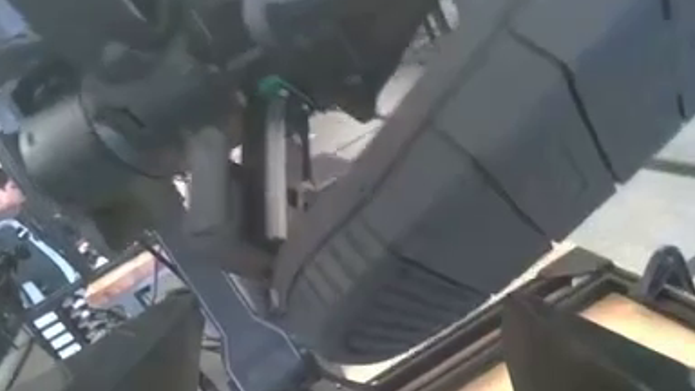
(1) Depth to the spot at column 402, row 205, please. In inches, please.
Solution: Looks like 5.1 in.
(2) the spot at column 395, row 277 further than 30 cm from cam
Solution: no
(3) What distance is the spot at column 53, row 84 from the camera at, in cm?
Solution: The camera is 24.0 cm from the spot at column 53, row 84.
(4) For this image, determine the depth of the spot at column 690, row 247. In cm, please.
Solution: Its depth is about 193.3 cm.
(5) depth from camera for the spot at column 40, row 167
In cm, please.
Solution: The camera is 23.7 cm from the spot at column 40, row 167.
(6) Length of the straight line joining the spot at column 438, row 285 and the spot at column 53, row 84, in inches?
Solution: Close to 7.4 in.
